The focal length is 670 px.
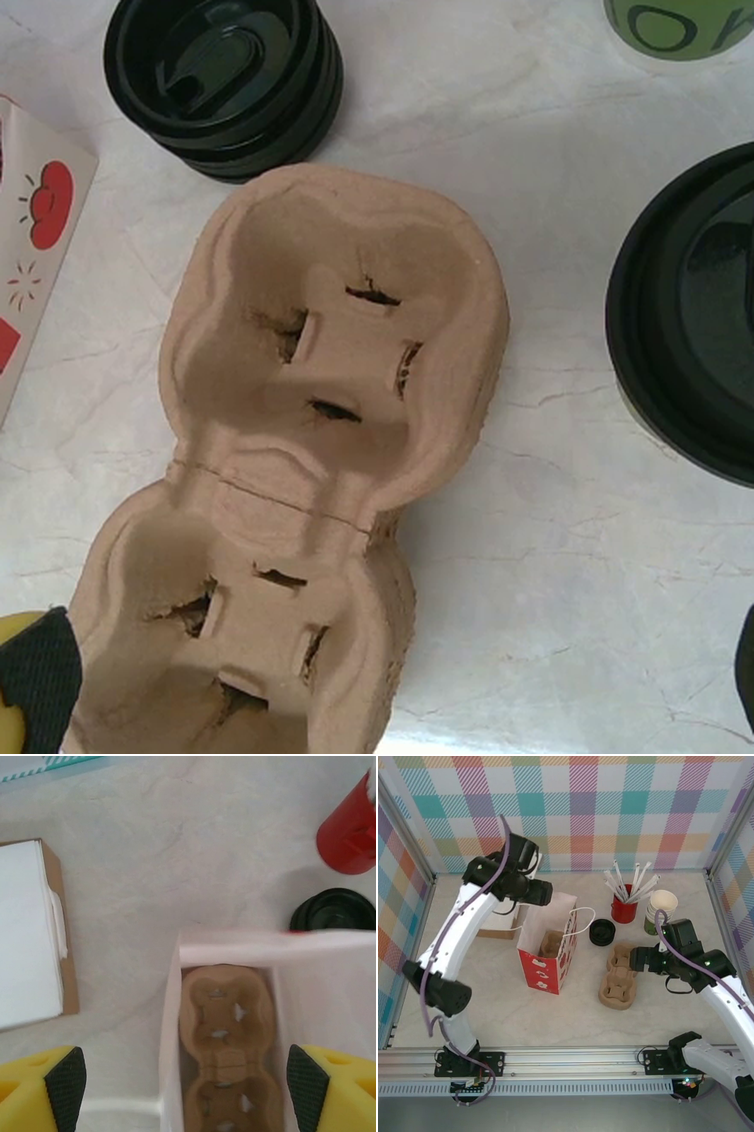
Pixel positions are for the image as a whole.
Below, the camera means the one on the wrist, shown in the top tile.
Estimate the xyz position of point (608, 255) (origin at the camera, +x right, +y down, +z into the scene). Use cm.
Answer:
(9.8, -5.1, 28.1)

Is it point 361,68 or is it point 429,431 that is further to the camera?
point 361,68

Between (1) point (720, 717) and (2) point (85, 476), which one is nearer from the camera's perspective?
(1) point (720, 717)

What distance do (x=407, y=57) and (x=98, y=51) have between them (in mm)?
166

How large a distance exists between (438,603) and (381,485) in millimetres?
99

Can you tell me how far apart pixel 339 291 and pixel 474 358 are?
0.246 feet

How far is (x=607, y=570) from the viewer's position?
0.26 meters

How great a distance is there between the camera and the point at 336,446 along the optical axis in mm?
224

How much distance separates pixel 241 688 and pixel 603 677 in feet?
0.46

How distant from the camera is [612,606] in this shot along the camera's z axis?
0.26m

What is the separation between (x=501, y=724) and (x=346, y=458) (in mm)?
136

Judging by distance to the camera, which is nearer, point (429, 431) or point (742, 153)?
point (742, 153)

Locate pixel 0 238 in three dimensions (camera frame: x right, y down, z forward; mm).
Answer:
(-167, -62, 303)

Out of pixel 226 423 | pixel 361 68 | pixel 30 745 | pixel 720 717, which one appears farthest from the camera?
pixel 361 68

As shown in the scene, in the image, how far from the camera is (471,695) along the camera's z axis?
269 mm

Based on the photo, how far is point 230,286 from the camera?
8.86 inches

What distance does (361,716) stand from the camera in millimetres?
194

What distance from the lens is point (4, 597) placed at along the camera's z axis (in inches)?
12.75

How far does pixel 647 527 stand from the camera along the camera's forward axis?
0.862 ft

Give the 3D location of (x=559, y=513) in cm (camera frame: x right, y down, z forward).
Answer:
(7.5, 5.6, 27.1)

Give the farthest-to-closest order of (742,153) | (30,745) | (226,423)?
1. (226,423)
2. (742,153)
3. (30,745)

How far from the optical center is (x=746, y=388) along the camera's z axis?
152 millimetres

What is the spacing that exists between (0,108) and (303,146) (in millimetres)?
128
